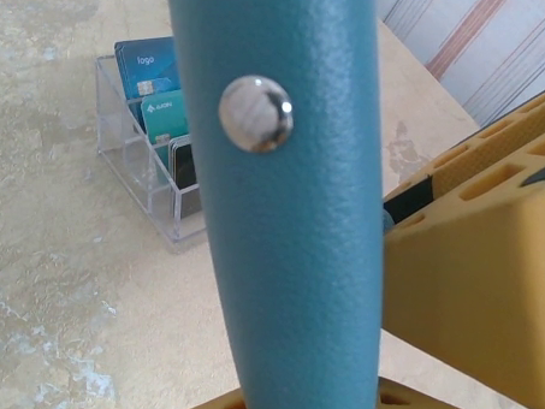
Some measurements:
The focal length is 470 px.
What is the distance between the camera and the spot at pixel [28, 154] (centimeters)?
Approximately 31.9 centimeters.
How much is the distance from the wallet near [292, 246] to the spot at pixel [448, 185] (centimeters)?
Roughly 7.0 centimeters in a straight line.
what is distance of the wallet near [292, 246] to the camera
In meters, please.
0.042 meters, roughly.
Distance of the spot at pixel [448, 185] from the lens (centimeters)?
Estimated at 10.1 centimeters.
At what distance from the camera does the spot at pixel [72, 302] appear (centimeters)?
I'd estimate 27.2 centimeters.
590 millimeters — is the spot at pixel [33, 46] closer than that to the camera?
Yes
